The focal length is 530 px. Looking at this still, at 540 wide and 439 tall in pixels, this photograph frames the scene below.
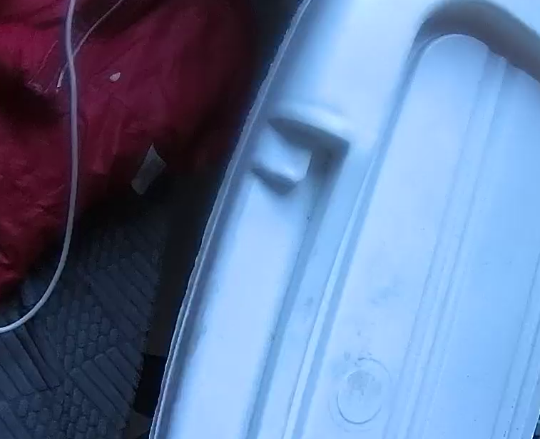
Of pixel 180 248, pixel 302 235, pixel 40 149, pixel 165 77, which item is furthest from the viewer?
pixel 180 248

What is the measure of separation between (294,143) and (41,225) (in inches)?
10.60

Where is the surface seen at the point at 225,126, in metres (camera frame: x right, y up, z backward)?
(-0.036, 0.072, -0.414)

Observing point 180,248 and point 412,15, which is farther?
point 180,248

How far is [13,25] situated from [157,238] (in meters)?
0.19

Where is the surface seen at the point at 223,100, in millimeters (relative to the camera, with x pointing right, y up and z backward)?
(-37, 91, -404)

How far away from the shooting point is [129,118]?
339mm

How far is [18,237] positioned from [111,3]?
165 millimetres

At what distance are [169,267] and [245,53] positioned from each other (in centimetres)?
18.0

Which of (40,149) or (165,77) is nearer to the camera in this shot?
(40,149)

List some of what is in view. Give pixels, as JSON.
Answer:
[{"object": "white plastic lid", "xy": [446, 238]}, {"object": "white cable", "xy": [73, 165]}]

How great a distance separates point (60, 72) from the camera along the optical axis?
0.31 metres

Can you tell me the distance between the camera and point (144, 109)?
34.6 centimetres

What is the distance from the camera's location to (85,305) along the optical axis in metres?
0.37

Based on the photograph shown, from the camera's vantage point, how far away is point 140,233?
1.295ft

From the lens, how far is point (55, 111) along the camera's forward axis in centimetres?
31.2

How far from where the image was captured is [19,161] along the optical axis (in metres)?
0.31

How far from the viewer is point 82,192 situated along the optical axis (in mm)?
327
